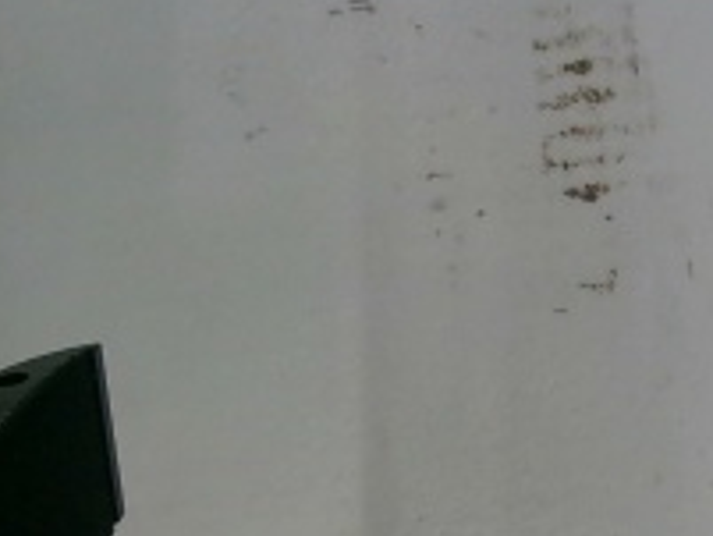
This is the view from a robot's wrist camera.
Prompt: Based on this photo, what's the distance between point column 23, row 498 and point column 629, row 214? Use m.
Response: about 0.242 m

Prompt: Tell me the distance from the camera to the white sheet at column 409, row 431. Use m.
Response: about 0.264 m

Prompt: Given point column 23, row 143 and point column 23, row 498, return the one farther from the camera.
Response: point column 23, row 143

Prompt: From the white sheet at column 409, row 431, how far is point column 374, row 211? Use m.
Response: about 0.077 m

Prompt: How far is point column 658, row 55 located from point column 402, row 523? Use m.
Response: about 0.192 m

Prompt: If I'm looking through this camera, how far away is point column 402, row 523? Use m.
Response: about 0.261 m

